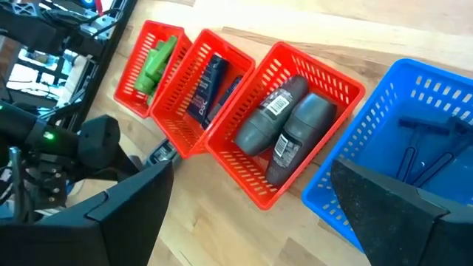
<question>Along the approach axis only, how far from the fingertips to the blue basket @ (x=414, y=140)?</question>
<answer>about 10.3 centimetres</answer>
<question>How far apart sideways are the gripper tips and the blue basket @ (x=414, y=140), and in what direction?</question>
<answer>right by 15.0 centimetres</answer>
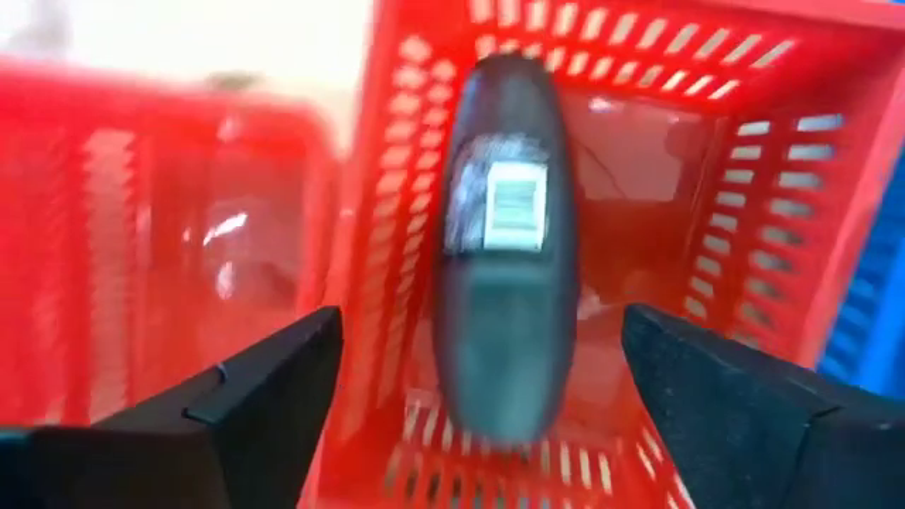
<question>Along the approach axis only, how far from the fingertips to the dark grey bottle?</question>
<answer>about 2.2 centimetres</answer>
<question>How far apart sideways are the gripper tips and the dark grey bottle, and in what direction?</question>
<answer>right by 0.4 centimetres</answer>
